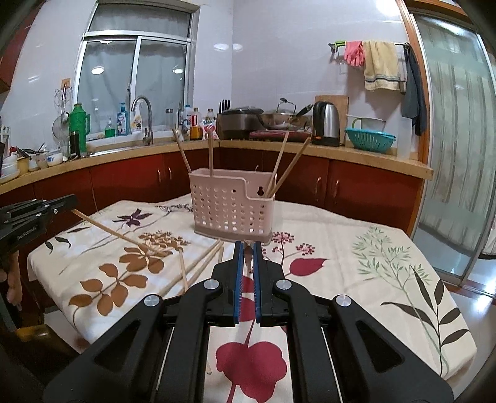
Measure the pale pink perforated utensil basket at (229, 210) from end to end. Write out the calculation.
Physical size: about 15.8 cm
Edges: (228, 240), (232, 170)
Size in pixels = sqrt((232 - 228)^2 + (240 - 170)^2) = 70 px
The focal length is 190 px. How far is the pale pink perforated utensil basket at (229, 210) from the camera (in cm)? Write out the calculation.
Distance = focal length * physical size / size in pixels = 190 * 15.8 / 70 = 42.9 cm
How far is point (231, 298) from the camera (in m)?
0.072
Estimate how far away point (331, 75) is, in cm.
104.2
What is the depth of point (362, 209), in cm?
64.8
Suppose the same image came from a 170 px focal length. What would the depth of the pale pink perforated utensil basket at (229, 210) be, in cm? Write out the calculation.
Distance = focal length * physical size / size in pixels = 170 * 15.8 / 70 = 38.4 cm
